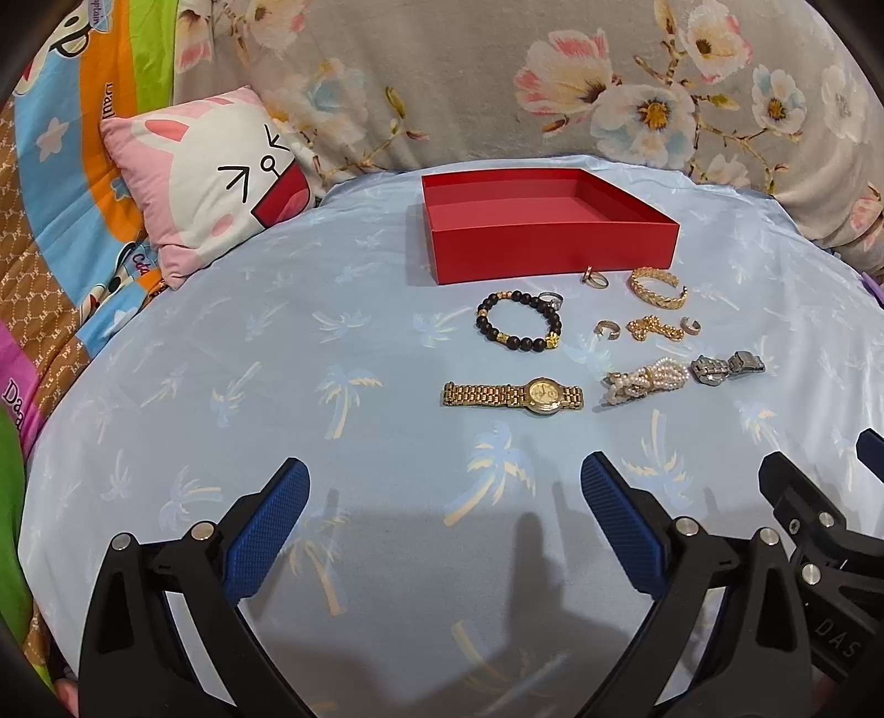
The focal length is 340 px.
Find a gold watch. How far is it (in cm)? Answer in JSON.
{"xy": [514, 394], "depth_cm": 18.0}
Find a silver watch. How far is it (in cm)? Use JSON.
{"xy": [727, 367], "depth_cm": 17.0}
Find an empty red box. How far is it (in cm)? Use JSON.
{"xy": [552, 248], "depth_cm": 26.5}
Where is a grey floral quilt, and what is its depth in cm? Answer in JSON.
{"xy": [552, 83], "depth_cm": 41.8}
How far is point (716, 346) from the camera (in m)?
0.195
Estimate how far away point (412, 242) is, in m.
0.363
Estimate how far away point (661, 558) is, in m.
0.057
